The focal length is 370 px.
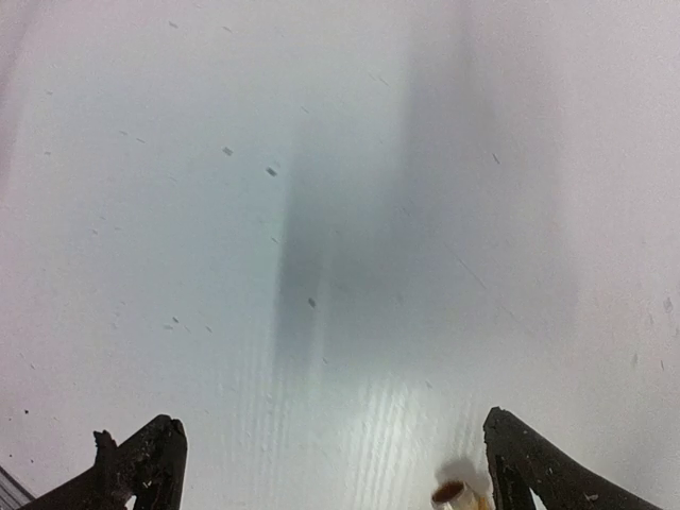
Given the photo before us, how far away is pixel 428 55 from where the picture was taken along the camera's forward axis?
0.173 metres

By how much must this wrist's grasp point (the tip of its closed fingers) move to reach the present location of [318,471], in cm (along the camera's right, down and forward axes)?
(-1.0, 6.6, 8.2)

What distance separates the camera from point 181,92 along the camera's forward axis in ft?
0.698

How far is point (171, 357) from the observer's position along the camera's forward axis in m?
0.203

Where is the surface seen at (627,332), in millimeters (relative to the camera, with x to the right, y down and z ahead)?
(148, 38, 140)

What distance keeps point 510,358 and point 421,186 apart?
0.094 metres

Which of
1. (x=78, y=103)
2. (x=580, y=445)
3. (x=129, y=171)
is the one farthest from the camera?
(x=78, y=103)

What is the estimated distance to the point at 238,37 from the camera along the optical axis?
8.05 inches

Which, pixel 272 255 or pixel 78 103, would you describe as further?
pixel 78 103

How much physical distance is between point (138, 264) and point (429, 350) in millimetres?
181

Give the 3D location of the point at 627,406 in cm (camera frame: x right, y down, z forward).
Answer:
(15.3, 7.8, 13.6)

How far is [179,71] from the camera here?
215 mm

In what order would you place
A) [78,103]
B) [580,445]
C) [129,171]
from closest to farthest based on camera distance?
1. [580,445]
2. [129,171]
3. [78,103]

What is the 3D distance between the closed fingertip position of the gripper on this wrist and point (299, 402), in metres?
0.093

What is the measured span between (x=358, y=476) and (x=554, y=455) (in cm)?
13.3

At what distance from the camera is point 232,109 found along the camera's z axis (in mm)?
201

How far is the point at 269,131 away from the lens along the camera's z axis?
0.635 ft

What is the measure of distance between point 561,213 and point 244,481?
22.8 centimetres

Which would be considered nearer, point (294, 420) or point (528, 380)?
point (528, 380)

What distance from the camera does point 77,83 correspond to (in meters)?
0.250

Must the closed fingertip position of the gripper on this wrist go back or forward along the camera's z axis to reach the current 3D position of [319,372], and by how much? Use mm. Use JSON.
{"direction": "forward", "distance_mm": 85}

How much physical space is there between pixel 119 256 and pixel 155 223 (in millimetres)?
39

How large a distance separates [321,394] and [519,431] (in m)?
0.117

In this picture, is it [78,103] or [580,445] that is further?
[78,103]

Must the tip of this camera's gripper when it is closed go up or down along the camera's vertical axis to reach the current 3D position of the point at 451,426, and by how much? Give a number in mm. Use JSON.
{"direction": "down", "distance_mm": 33}

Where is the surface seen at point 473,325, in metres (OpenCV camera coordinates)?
(0.066, 0.033, 0.161)

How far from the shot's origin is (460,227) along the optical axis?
0.165 m
